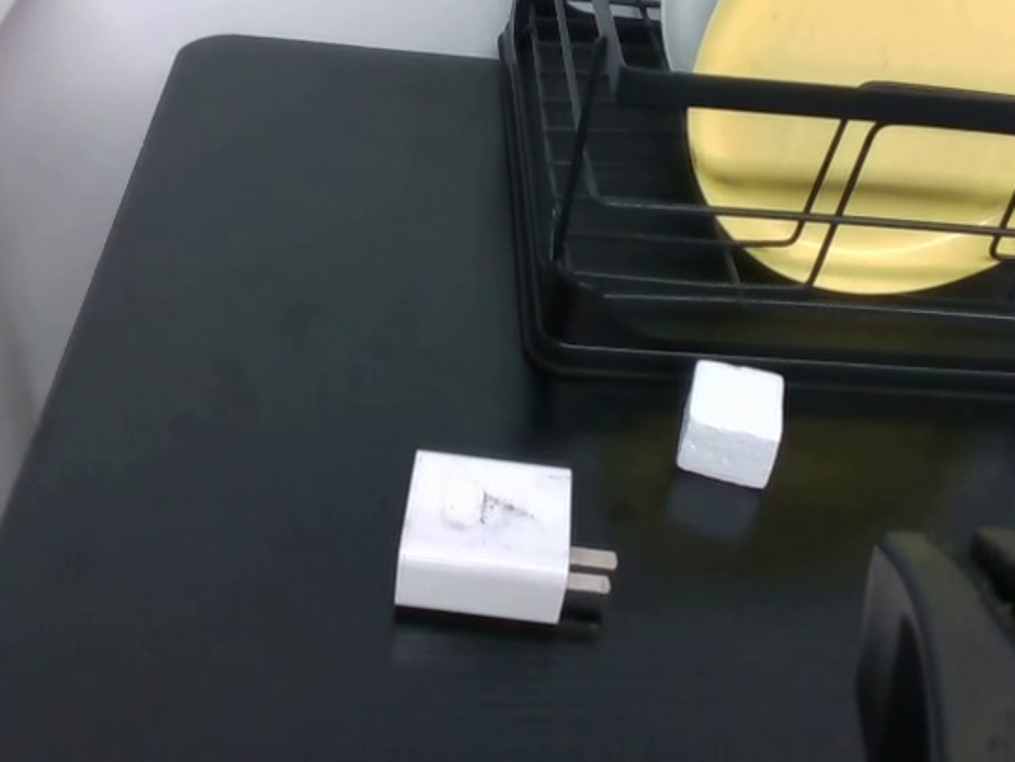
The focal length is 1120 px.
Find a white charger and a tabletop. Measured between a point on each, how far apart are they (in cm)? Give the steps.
White charger: pixel (490, 535), depth ≈ 36.0 cm
Tabletop: pixel (285, 336), depth ≈ 46.4 cm
Offset across the image ≈ 10.8 cm
Depth offset = 46.4 - 36.0 = 10.4 cm
Total distance = √(offset across the image² + depth offset²) = √(10.8² + 10.4²) = 15.0 cm
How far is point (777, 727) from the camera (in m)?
0.35
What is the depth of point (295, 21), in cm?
68.6
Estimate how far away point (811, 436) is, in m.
0.45
